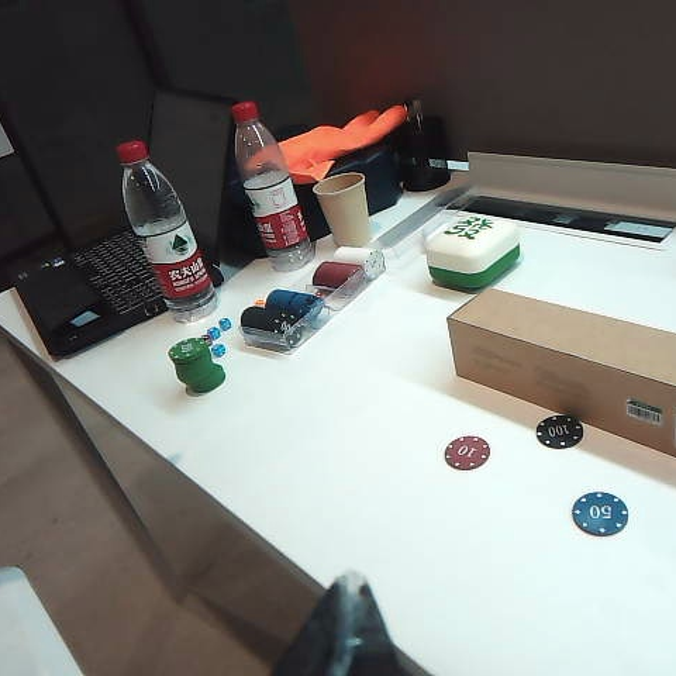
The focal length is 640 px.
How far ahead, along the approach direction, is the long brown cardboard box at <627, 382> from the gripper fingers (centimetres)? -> 34 cm
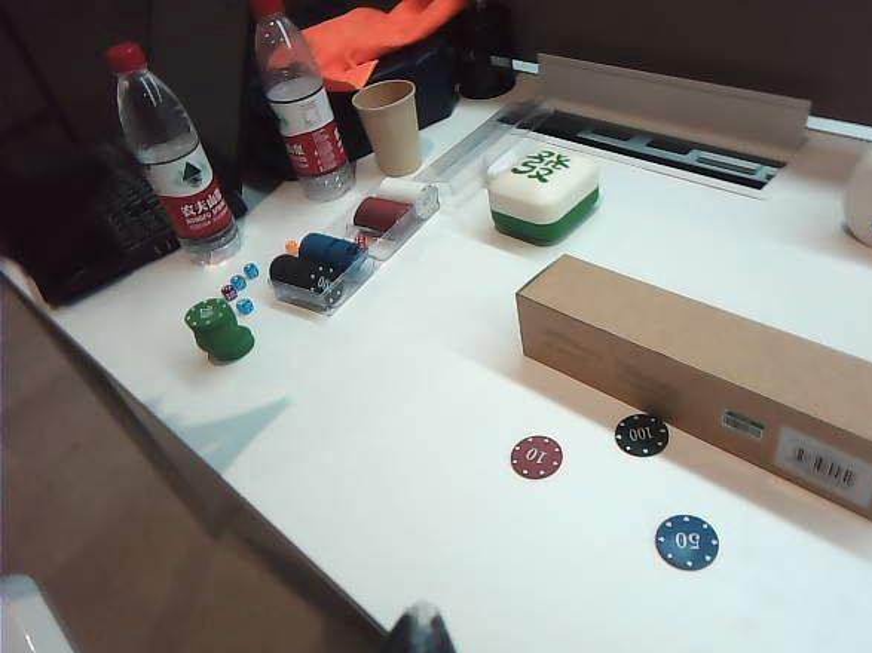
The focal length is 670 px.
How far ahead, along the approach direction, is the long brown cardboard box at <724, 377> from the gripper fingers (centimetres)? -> 31 cm
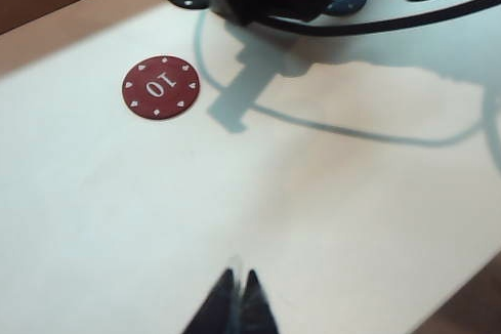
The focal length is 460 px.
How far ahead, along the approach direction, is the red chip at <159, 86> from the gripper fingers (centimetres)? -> 15 cm
